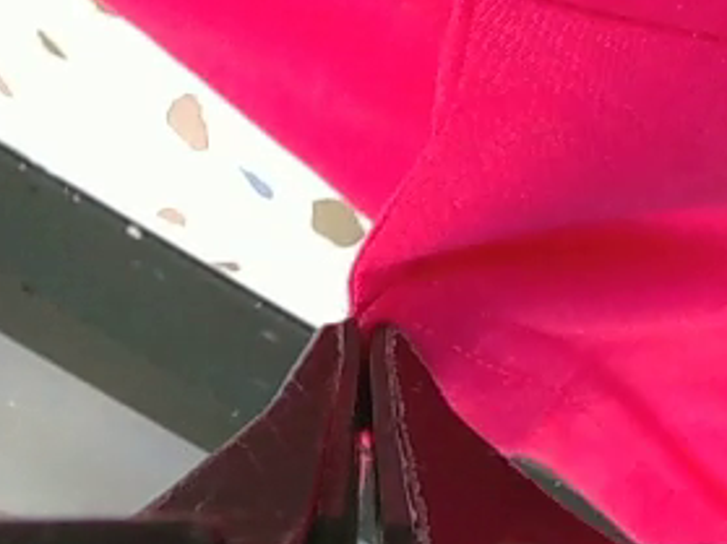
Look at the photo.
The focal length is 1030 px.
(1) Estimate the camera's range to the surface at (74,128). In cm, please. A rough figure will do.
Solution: 25 cm or so.
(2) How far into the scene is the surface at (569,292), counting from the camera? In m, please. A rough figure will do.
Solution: Depth: 0.18 m.
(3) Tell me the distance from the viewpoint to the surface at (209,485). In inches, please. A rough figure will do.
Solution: Roughly 3 in from the viewpoint.
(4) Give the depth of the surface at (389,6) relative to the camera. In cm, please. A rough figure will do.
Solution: 17 cm.
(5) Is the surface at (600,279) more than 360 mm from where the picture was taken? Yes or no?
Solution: No.
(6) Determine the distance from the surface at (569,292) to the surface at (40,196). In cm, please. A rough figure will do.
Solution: About 17 cm apart.
